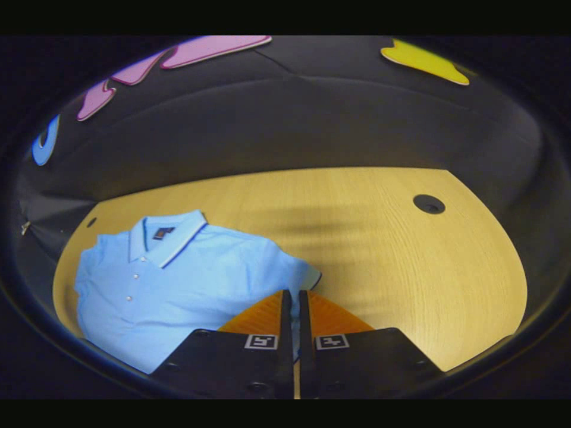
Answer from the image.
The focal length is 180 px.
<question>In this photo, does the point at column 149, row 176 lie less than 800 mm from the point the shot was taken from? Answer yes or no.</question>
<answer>Yes</answer>
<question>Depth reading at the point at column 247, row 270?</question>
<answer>Close to 186 mm.</answer>
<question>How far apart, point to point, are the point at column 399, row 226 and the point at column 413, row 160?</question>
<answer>Around 248 mm, point to point.</answer>
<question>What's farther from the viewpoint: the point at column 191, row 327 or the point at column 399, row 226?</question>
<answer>Probably the point at column 399, row 226.</answer>
